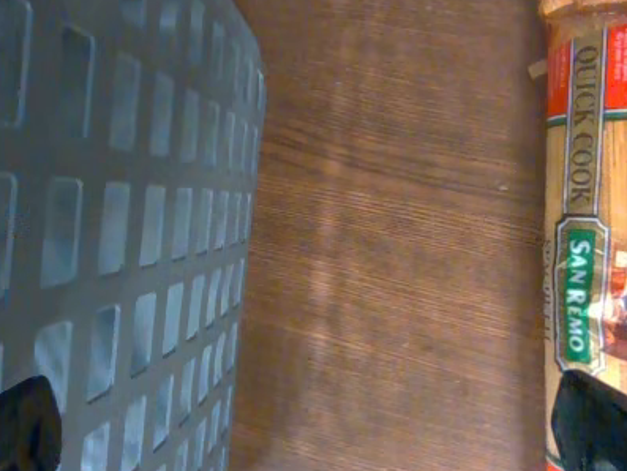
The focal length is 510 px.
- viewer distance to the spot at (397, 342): 32 cm
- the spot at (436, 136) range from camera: 31 cm
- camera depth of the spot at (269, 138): 34 cm
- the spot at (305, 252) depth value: 33 cm
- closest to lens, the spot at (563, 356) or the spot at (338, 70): the spot at (563, 356)
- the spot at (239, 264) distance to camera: 31 cm
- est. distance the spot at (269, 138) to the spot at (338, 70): 6 cm
